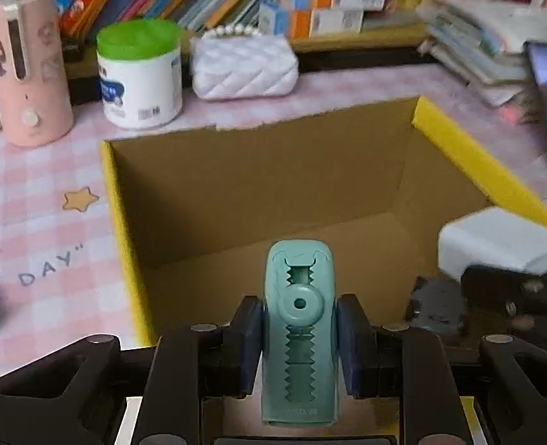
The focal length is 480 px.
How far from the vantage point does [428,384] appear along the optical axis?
0.08 m

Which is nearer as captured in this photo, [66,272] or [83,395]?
[83,395]

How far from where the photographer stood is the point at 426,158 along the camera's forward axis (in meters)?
0.36

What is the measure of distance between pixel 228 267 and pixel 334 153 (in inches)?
4.73

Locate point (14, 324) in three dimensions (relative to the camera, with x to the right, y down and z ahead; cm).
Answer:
(-19.3, 7.7, 31.2)

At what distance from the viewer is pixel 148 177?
1.008ft

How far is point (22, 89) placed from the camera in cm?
42.6

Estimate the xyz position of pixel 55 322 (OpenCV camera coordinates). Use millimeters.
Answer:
(-159, 75, 318)

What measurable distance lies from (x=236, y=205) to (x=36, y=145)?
27.0 centimetres

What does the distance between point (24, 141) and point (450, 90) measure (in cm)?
56.4

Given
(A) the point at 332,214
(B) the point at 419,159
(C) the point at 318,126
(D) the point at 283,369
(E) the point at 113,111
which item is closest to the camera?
(D) the point at 283,369

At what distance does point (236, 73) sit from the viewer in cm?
52.6

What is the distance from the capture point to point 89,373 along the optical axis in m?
0.08

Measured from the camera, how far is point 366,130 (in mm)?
352

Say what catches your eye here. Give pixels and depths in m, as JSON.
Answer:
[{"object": "white charger", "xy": [504, 249], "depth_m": 0.176}, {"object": "teal clip", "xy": [299, 329], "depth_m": 0.126}, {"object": "green lid", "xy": [140, 38], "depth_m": 0.458}, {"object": "pink cylinder", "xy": [25, 64], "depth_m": 0.408}, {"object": "white quilted purse", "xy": [245, 66], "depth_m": 0.527}, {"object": "open cardboard box", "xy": [238, 191], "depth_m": 0.345}]

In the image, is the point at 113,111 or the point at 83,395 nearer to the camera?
the point at 83,395

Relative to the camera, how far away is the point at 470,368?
0.289 feet

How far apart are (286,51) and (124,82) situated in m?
0.20
